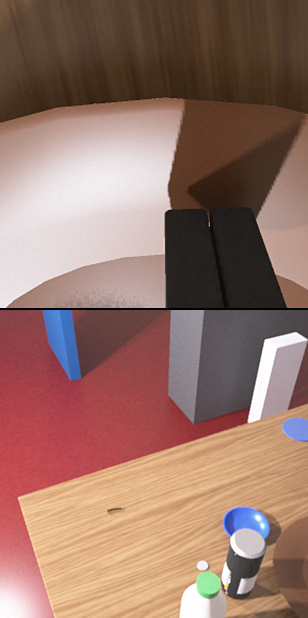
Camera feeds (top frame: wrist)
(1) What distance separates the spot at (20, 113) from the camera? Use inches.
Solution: 4.5
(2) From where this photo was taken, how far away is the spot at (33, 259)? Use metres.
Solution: 0.128
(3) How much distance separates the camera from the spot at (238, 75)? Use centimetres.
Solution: 10.9
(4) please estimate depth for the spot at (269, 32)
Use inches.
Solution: 4.1
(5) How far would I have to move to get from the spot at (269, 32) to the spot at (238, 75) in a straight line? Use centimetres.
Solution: 1.3
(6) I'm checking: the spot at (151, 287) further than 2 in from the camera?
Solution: yes
